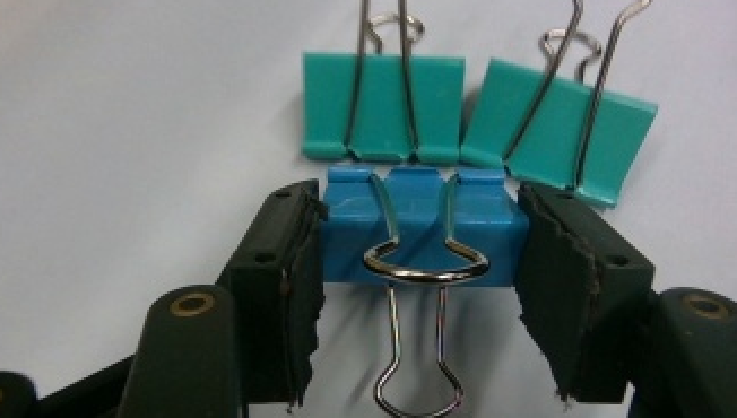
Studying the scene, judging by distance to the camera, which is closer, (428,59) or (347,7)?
(428,59)

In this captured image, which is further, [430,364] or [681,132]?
[681,132]

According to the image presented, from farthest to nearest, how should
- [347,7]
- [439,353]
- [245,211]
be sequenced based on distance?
[347,7] → [245,211] → [439,353]

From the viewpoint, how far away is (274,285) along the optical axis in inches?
2.72

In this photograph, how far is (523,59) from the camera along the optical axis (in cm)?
14.7

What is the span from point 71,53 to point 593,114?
6.23 inches

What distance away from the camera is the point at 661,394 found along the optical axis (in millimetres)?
60

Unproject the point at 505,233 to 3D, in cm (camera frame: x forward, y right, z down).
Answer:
(8.8, 2.5, 0.4)

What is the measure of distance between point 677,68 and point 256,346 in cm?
14.3

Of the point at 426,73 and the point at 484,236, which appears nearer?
the point at 484,236

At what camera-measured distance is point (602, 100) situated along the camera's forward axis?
11.6 cm

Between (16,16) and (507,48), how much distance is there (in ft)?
0.537

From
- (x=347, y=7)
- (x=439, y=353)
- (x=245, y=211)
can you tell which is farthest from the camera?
(x=347, y=7)

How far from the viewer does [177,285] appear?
0.409 feet

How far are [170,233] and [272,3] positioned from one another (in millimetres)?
84

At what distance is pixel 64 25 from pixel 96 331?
0.106m

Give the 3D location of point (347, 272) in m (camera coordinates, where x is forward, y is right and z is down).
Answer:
(0.092, -0.004, 0.012)

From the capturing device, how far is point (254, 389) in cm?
7.4

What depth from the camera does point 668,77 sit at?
142 millimetres

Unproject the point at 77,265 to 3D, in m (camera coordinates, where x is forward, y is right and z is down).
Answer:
(0.128, -0.076, 0.015)

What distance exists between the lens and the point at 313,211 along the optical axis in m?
0.090

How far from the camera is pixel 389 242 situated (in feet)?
0.282

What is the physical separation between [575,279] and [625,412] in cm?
5.8
